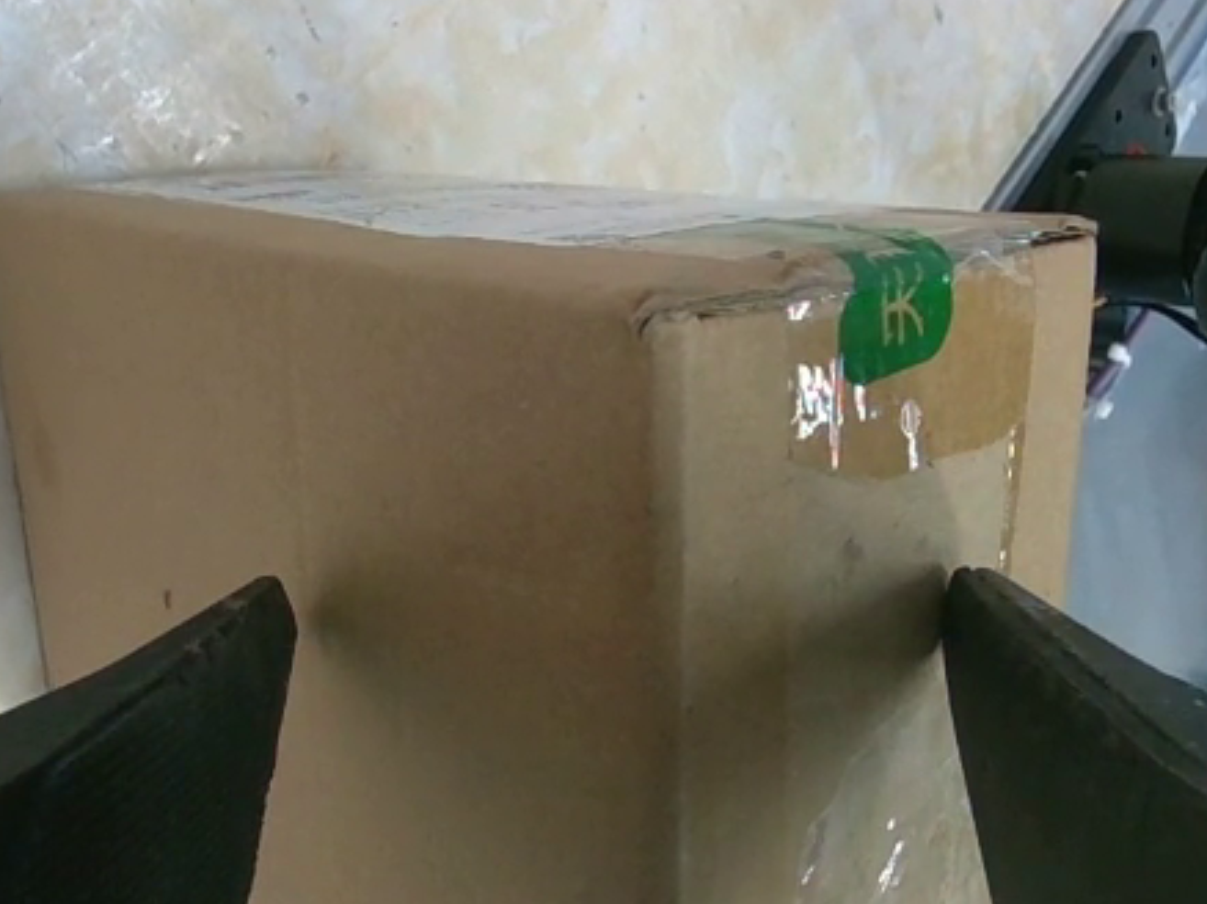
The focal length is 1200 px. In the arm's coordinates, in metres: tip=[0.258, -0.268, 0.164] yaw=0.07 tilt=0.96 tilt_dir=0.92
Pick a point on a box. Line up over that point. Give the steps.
Box: at (538, 615)
Where the gripper would land: (623, 601)
Offset right in the picture ≈ -0.026 m
Offset up in the picture ≈ 0.009 m
Picture right, in the arm's axes = (cos(yaw), sin(yaw)) = (cos(0.07), sin(0.07)) = (0.998, 0.070)
Picture up, in the arm's axes = (-sin(yaw), cos(yaw)) = (-0.070, 0.998)
Move = offset right × picture right + offset up × picture up = -0.026 × (0.998, 0.070) + 0.009 × (-0.070, 0.998) = (-0.027, 0.007) m
Target = tip + move = (0.258, -0.268) + (-0.027, 0.007) = (0.231, -0.261) m
Distance to move = √((-0.027)² + 0.007²) = 0.028 m
Lined up already (within 0.02 m)? 0.028 ≥ 0.02, so no
